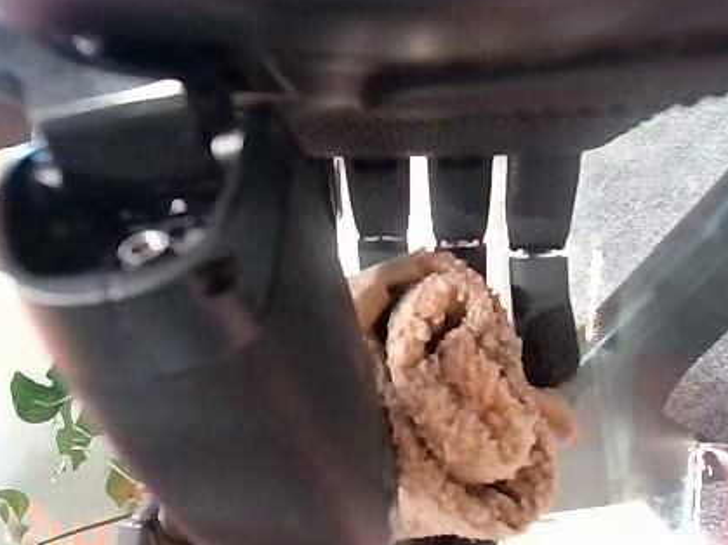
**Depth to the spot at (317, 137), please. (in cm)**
Around 7.2 centimeters.

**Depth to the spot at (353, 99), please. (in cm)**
Around 6.2 centimeters.

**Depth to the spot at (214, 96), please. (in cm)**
Around 6.0 centimeters.

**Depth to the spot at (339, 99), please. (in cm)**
Around 6.3 centimeters.

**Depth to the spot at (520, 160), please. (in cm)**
Around 11.0 centimeters.

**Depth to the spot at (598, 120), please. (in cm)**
Around 6.4 centimeters.

